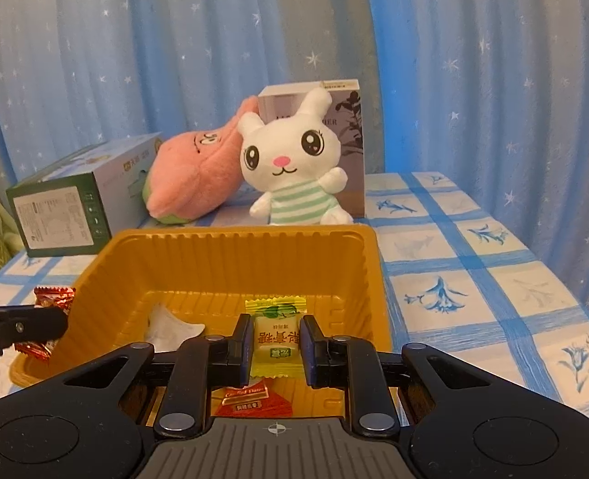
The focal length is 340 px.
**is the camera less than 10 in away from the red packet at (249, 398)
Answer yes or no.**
Yes.

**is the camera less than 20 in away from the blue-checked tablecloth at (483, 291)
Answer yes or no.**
Yes.

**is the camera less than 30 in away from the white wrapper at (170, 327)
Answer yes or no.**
Yes.

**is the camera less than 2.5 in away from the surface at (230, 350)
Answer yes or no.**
No.

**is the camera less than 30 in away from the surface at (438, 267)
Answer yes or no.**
Yes.

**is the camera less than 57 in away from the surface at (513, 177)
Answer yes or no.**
Yes.

